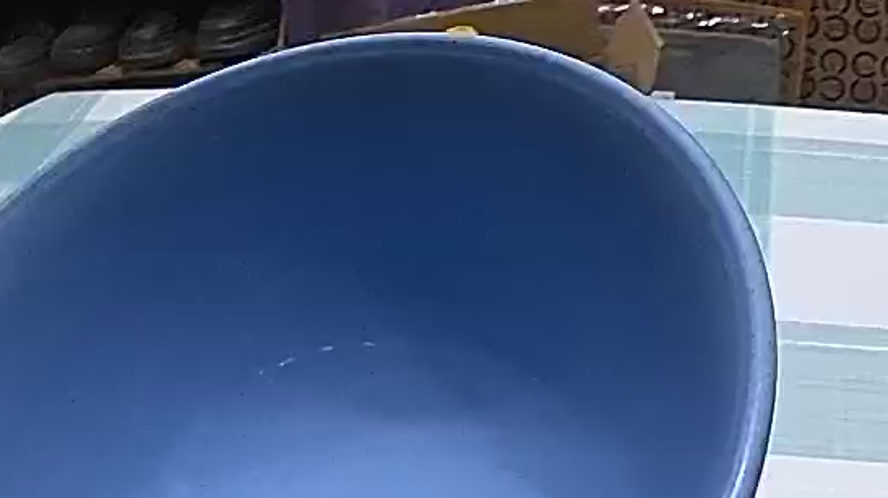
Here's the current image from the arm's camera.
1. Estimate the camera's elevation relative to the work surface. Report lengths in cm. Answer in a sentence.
The camera is at 28.6 cm.
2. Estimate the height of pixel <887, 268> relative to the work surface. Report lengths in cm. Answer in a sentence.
It's 0.0 cm up.
